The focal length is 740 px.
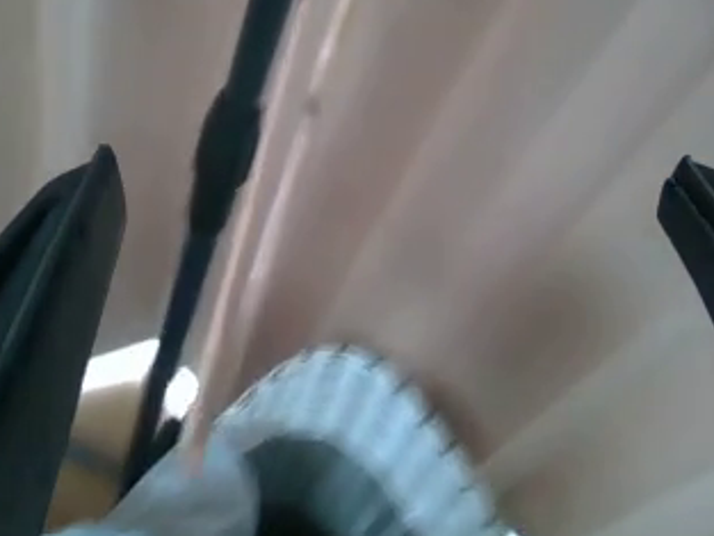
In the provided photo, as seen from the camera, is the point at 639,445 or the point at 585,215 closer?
the point at 585,215

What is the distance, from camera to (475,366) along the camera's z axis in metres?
0.93

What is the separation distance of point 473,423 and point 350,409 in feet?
0.99

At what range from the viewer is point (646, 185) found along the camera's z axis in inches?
25.07

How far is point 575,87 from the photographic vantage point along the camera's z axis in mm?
571

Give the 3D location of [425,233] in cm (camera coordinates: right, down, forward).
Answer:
(6.8, -3.5, 74.8)

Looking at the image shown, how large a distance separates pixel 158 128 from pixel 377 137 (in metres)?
0.21

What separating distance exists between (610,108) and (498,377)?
0.44 metres

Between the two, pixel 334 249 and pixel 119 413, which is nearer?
pixel 334 249

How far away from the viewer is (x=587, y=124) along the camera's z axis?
1.958ft

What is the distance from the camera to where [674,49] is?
52.6 centimetres

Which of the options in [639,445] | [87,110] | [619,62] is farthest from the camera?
[639,445]

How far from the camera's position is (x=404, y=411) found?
0.72m

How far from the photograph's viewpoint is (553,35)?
0.54 m

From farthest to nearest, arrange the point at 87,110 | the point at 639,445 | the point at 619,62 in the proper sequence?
the point at 639,445, the point at 87,110, the point at 619,62

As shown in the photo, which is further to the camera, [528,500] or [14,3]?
[528,500]

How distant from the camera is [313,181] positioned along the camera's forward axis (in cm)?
71.9

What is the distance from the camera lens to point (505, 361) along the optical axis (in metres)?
0.91

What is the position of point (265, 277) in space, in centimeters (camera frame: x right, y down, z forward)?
(-10.3, 1.0, 84.0)

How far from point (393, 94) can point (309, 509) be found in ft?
1.75

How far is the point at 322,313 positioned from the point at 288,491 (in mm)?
213

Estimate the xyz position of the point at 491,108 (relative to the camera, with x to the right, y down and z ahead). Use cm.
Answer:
(11.0, -13.0, 60.1)

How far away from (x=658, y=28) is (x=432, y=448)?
408mm
